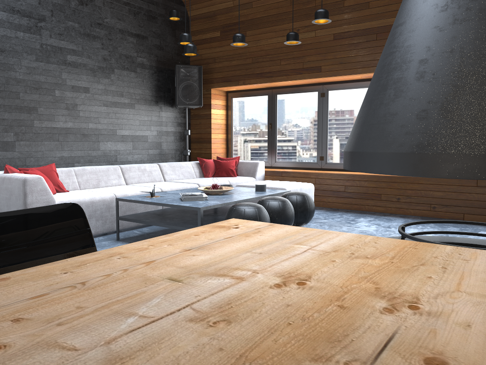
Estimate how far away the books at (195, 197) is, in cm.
414.2
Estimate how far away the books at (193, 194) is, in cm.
410.3
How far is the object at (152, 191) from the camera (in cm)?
429.7
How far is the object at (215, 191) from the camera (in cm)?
459.2
